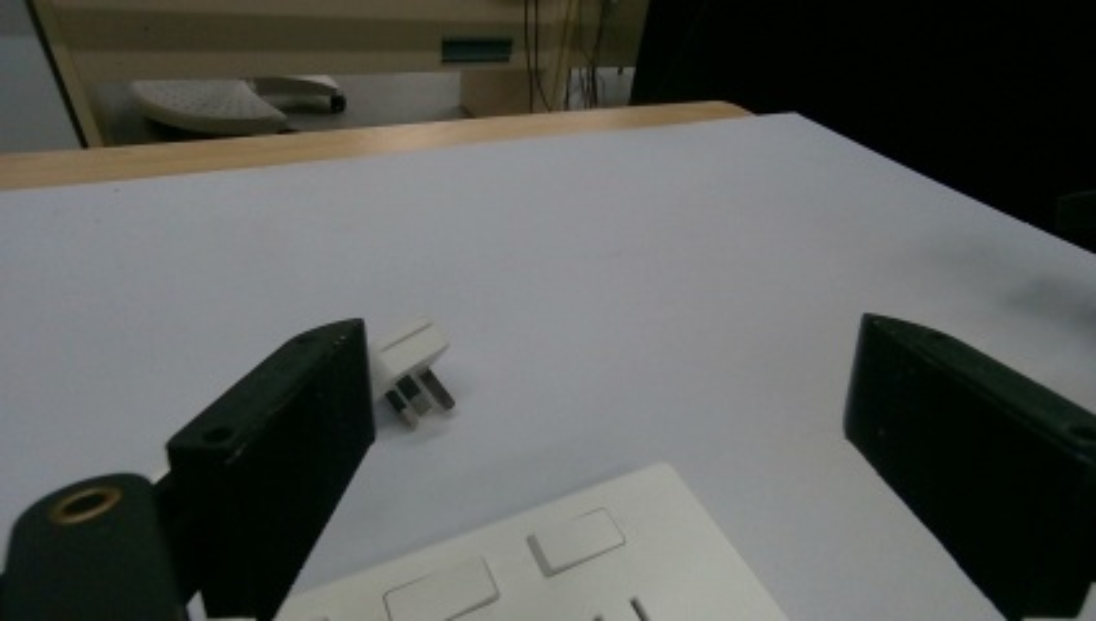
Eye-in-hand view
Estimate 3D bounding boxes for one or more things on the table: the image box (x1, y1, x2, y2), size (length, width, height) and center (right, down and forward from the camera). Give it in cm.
- white plug adapter: [370, 318, 455, 430], [3.2, 2.4, 3.6], [-5.4, 3.1, 22.6] cm

